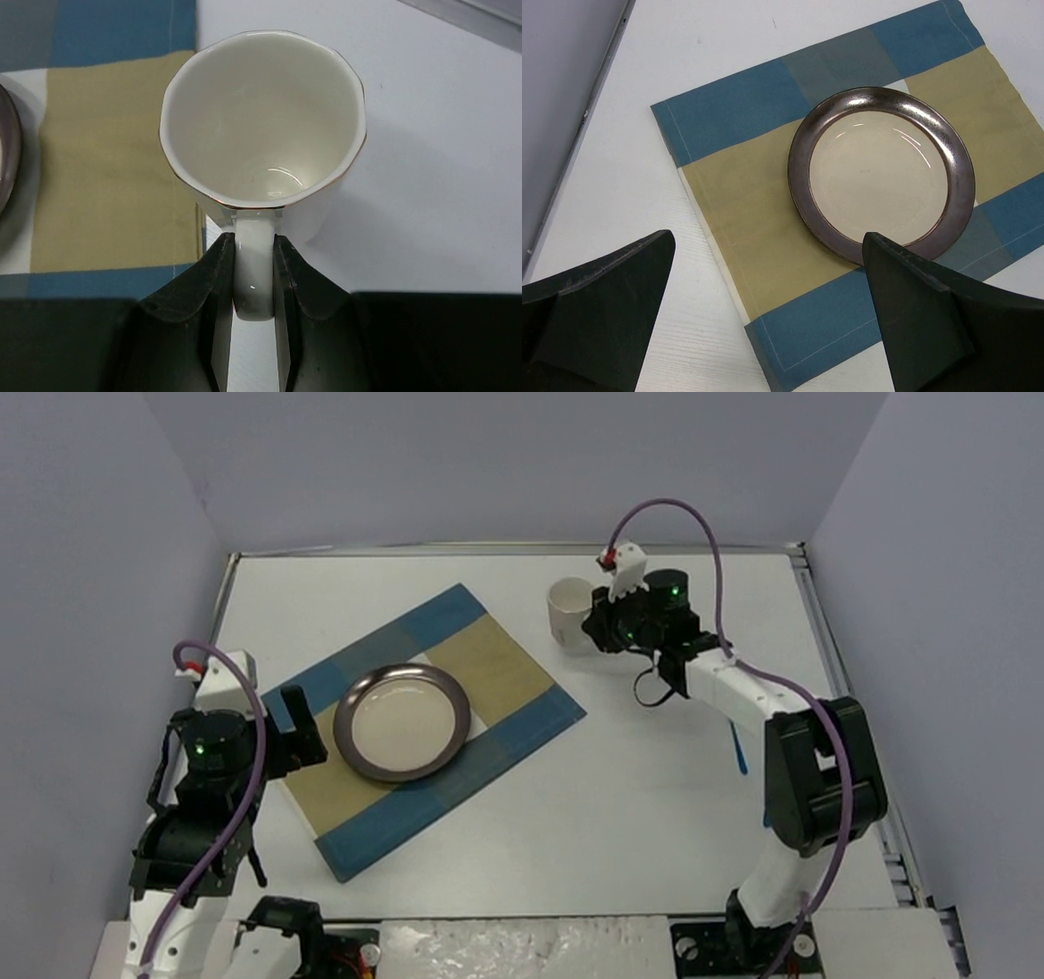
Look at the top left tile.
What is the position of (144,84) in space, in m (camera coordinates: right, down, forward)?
(-0.110, -0.106, 0.329)

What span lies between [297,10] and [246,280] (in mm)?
313

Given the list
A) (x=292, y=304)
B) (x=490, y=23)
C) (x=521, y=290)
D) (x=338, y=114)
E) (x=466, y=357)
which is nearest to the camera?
(x=466, y=357)

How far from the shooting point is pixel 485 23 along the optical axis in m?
0.334

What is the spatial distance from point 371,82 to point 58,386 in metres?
0.336

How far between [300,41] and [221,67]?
0.036 metres

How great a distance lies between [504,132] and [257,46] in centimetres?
25.7

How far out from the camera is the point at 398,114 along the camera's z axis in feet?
1.019

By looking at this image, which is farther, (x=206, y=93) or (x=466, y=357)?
(x=206, y=93)

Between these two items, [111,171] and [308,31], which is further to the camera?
[308,31]

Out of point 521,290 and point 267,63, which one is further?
point 521,290

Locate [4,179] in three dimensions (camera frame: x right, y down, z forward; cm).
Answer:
(-21.5, -1.3, 28.7)

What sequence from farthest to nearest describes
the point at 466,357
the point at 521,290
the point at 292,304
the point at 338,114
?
the point at 521,290 → the point at 338,114 → the point at 292,304 → the point at 466,357

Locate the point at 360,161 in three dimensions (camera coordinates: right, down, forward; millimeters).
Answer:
(85, -30, 300)

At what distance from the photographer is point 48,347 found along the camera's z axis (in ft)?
0.100

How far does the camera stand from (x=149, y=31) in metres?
0.346

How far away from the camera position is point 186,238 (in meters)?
0.289

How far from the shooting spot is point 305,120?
17.5 centimetres

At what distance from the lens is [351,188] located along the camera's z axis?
0.294 meters

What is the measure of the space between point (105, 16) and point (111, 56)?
0.051 metres

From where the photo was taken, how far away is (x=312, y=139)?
0.179 m

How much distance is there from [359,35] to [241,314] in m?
0.306

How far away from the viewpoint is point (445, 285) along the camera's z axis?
27.0cm
